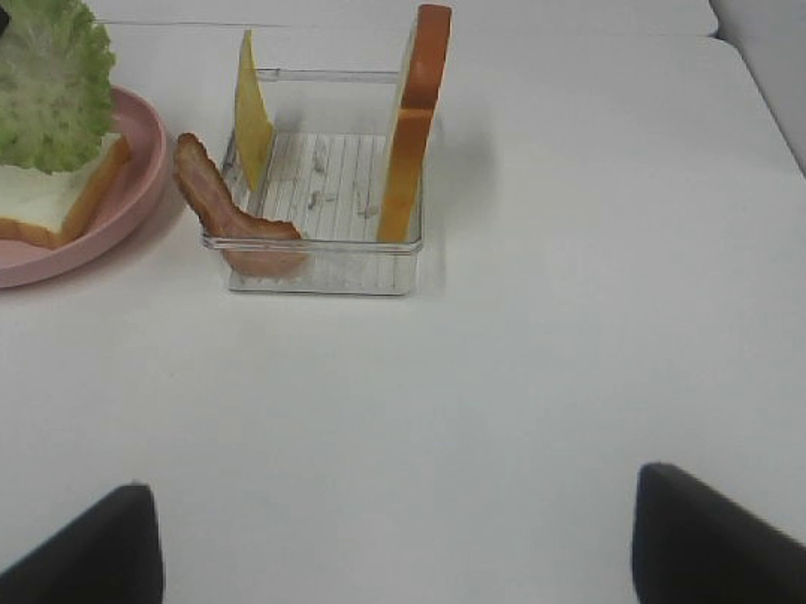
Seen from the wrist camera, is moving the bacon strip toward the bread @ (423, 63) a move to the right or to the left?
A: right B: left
A
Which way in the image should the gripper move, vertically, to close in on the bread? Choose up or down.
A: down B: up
B
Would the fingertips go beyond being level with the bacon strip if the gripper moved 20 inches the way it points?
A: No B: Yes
B
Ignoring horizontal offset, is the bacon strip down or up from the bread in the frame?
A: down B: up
A
